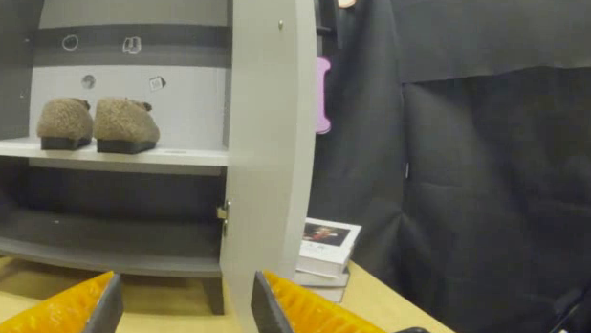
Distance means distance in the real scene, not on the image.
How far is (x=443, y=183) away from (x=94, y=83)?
114.7cm

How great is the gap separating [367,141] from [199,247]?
2.586ft

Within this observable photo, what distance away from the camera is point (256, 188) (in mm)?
287

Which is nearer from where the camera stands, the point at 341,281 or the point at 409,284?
the point at 341,281

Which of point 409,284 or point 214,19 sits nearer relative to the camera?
point 214,19

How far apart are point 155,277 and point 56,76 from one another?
23.30 inches

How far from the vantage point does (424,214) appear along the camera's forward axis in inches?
43.49

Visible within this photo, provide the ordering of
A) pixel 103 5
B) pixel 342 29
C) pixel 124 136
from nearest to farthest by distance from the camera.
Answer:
1. pixel 124 136
2. pixel 103 5
3. pixel 342 29

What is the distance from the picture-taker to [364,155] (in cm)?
111.1

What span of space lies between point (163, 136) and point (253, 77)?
42.9 centimetres

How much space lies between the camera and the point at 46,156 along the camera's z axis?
329 mm

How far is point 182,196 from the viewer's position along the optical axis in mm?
656

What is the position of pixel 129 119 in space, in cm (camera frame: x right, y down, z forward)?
(-21.4, -7.2, 35.2)

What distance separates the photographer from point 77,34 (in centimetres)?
53.4

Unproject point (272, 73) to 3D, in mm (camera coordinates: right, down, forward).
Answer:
(-16, -90, 251)

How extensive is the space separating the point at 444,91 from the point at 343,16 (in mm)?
462

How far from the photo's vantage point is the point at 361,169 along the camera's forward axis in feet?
3.67

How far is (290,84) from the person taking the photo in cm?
21.3

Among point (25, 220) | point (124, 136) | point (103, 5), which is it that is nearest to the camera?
point (124, 136)

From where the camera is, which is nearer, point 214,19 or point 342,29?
point 214,19

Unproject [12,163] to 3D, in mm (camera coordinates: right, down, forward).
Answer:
(-592, -2, 446)

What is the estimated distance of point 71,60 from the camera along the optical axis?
1.775 ft

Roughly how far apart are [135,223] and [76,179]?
0.661 feet
